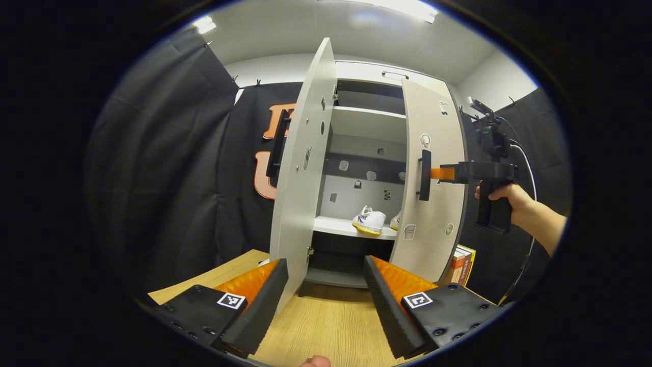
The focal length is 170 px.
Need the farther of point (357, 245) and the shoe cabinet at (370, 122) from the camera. point (357, 245)
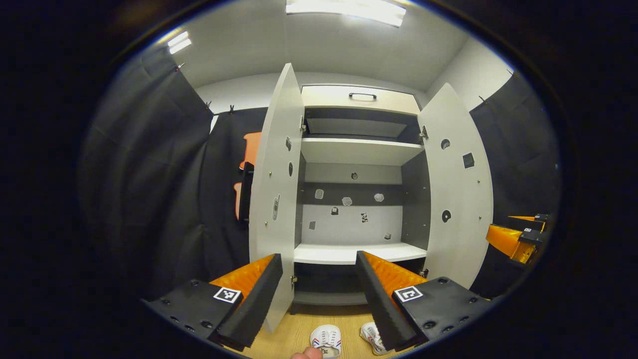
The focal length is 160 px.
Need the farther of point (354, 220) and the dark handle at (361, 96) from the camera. point (354, 220)
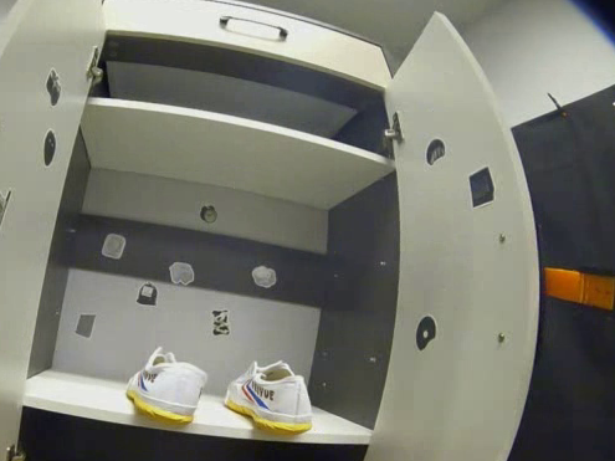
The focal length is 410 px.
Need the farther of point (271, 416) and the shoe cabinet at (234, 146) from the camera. the shoe cabinet at (234, 146)
